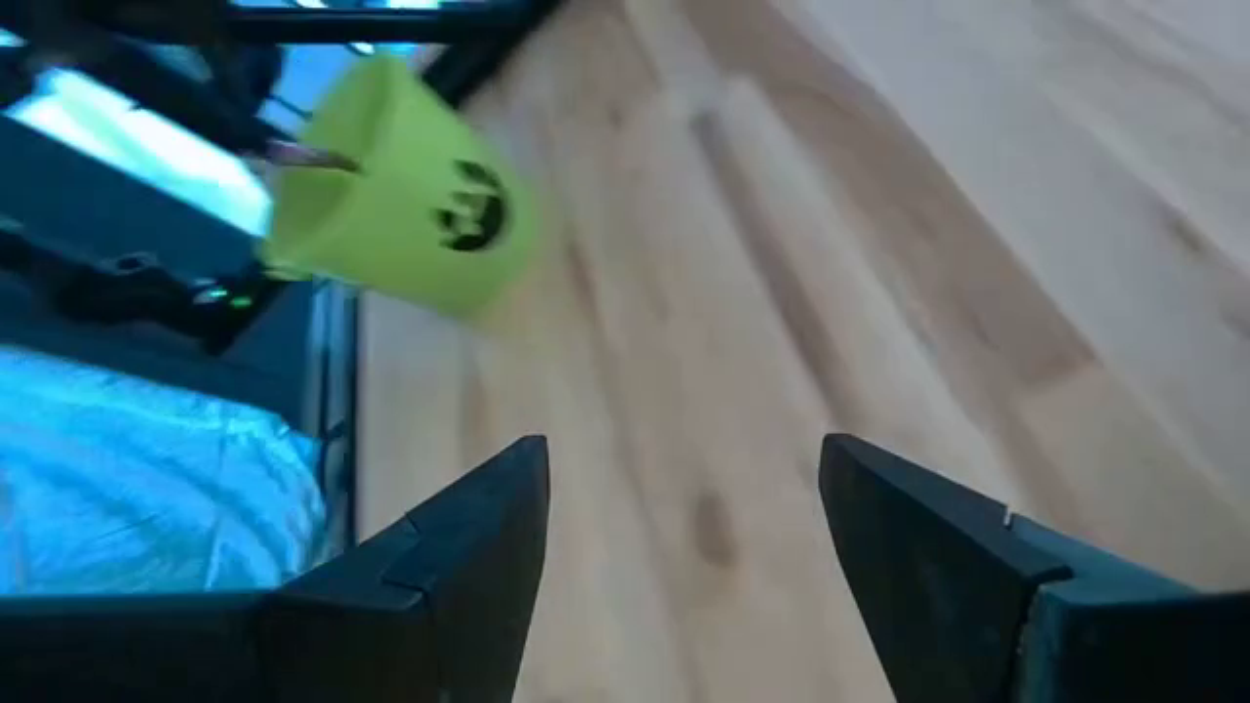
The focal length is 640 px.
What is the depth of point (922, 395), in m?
0.232
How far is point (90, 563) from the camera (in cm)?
163.0
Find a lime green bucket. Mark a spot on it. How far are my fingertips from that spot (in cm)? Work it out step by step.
Where the fingertips would meet: pixel (698, 461), depth ≈ 10.9 cm
Lime green bucket: pixel (415, 227), depth ≈ 35.4 cm
Forward = object depth − fingertip depth = 35.4 − 10.9 = 24.5 cm
Right of the fingertips ≈ -13.5 cm
Down from the fingertips ≈ -8.9 cm
Straight-line distance = √(forward² + right² + down²) = √(24.5² + (-13.5)² + (-8.9)²) = 29.4 cm
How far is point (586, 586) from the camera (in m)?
0.294
